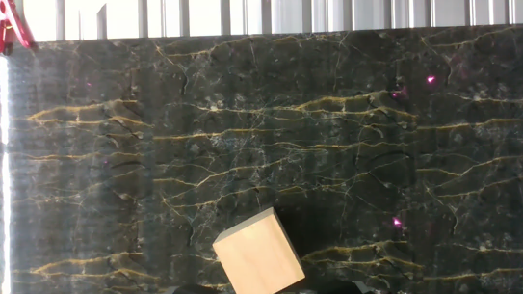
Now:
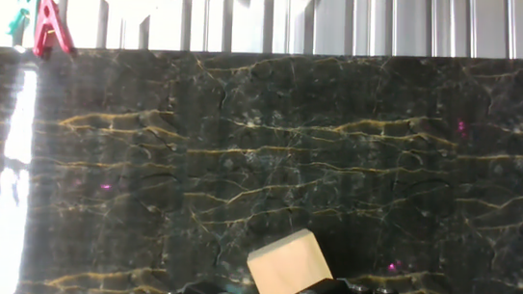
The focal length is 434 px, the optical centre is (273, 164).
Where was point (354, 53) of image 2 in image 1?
[313, 30]
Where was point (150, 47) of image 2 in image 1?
[109, 36]
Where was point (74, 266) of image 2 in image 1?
[56, 254]
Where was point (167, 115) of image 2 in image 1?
[130, 104]
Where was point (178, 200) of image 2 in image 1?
[148, 186]
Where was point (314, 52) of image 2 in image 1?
[273, 31]
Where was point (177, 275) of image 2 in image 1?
[153, 257]
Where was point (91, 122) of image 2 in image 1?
[58, 116]
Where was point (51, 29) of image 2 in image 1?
[9, 25]
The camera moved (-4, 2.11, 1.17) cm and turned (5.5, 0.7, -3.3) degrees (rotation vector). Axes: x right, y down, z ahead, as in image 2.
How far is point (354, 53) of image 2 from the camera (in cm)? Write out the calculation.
Same point in image 1: (313, 30)
Lens distortion: small
Without the rotation = (313, 30) rotated by (-5.5, -0.7, 3.3) degrees = (313, 77)
Parallax in x = 313 - 354 = -41 px
Pixels from centre = 313 - 273 = 40 px
Depth = (focal length * move right - pixels from centre * move ahead) / parallax = (434 * (-4) - 40 * 1.17) / (-41) = (-1736 - 46.8) / (-41) = -1782.8 / (-41) = 43.5 cm
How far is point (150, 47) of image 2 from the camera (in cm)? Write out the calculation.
Same point in image 1: (109, 36)
Lens distortion: small
Without the rotation = (109, 36) rotated by (-5.5, -0.7, 3.3) degrees = (113, 71)
Parallax in x = 113 - 150 = -37 px
Pixels from centre = 113 - 273 = -160 px
Depth = (focal length * move right - pixels from centre * move ahead) / parallax = (434 * (-4) - (-160) * 1.17) / (-37) = (-1736 - (-187.2)) / (-37) = -1548.8 / (-37) = 41.9 cm
